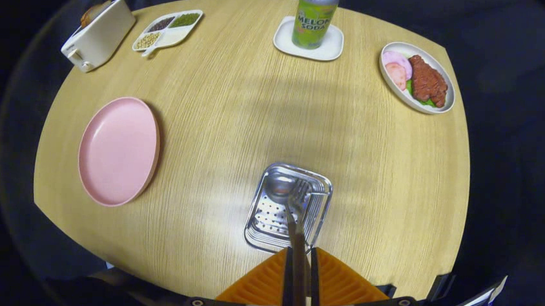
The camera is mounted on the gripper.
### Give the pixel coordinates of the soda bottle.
316,11

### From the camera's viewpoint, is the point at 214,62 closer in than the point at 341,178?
No

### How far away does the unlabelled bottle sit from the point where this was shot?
Unlabelled bottle not visible

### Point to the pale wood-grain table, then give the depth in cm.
221,112, 33.2 cm

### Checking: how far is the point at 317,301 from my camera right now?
6.9 cm

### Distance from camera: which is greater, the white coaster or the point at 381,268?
The white coaster

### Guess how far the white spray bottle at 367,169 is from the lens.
No white spray bottle in this image

